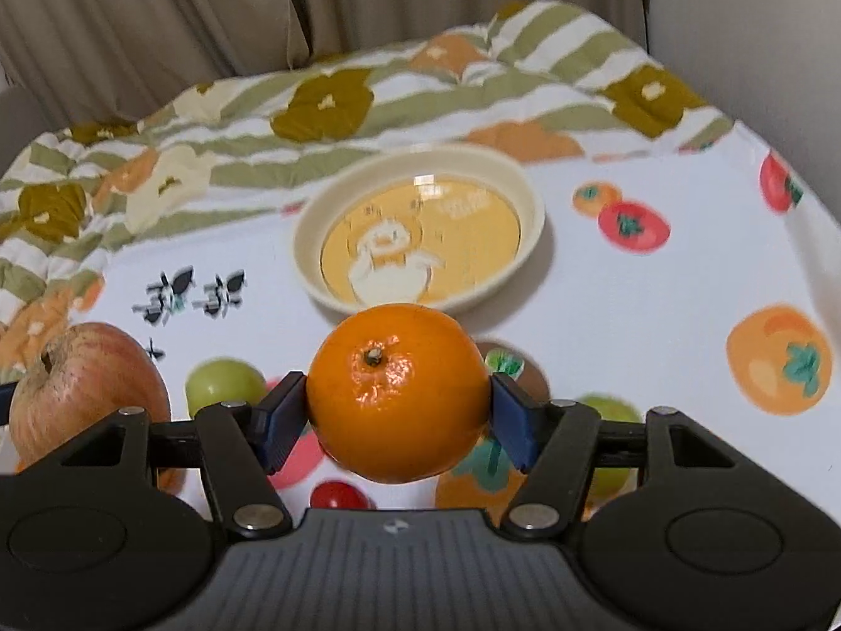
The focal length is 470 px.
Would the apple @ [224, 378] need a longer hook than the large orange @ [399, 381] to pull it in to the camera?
yes
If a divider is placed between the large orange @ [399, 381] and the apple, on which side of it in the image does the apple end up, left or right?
left
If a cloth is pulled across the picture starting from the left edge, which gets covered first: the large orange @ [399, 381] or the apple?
the apple
